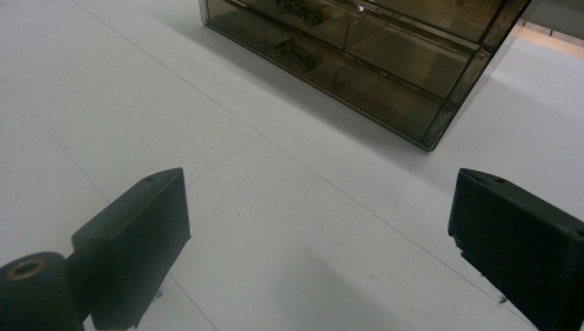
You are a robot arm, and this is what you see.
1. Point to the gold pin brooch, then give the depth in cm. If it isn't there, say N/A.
N/A
2. How far does the spot at pixel (551, 166) lie from the point of view of this shot (cm)?
19.4cm
3. Point to the box. If it isn't there, say N/A.
(365, 51)
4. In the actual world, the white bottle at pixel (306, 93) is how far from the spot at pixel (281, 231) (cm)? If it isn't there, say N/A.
N/A
